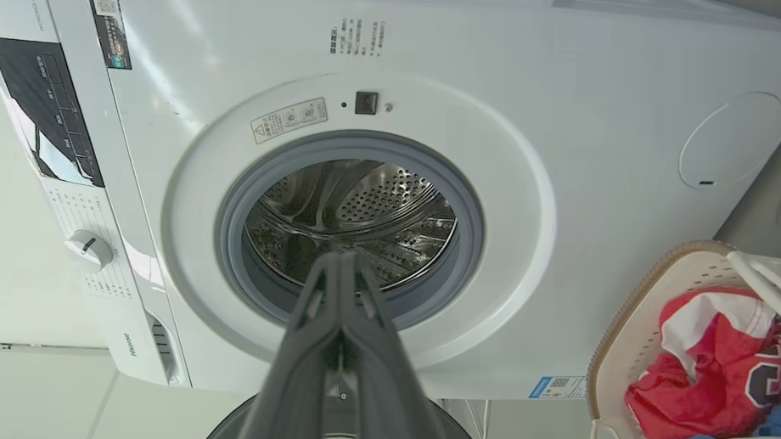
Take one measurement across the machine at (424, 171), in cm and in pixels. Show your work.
Physical size ≈ 81.1 cm
Edge pixels: (35, 162), (753, 180)
Size in the image = sqrt((753 - 35)^2 + (180 - 162)^2) = 718 px
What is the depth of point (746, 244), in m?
0.484
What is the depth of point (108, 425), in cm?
131.7
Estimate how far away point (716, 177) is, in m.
0.453
